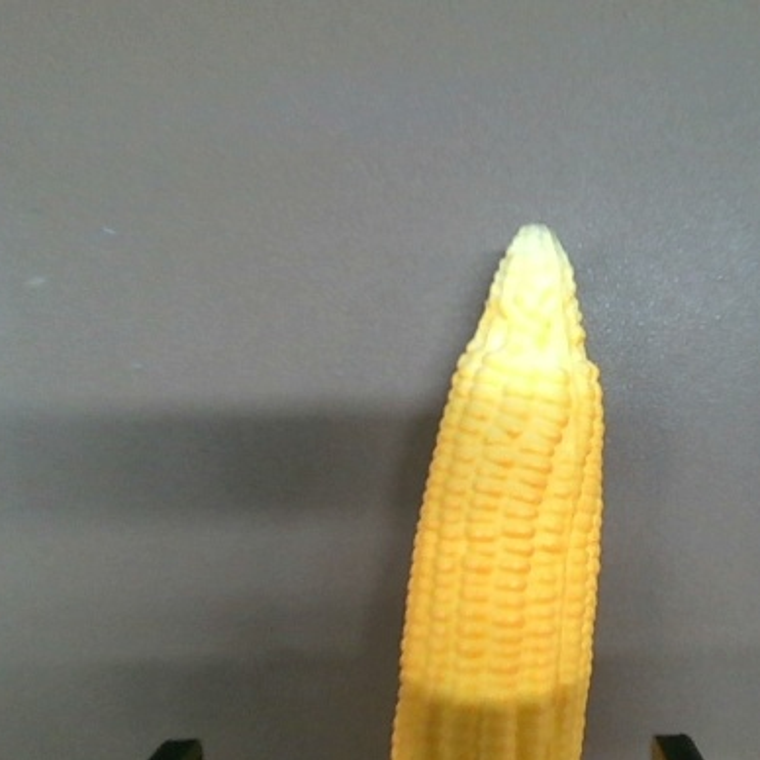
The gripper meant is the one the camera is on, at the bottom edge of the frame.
gripper has to go left to reach the corn @ 504,567?
Answer:
No.
How much reach is still needed along the approach axis to get level with the corn @ 504,567 (inches)? Reply in plain English.
Answer:
Roughly 0.4 inches ahead of the tips.
Up or down, and how much, to bring the fingers in line with the corn @ 504,567 in the wrist camera picture (inches)? Reply in plain English.
Answer:
I'd say 1.5 inches up.
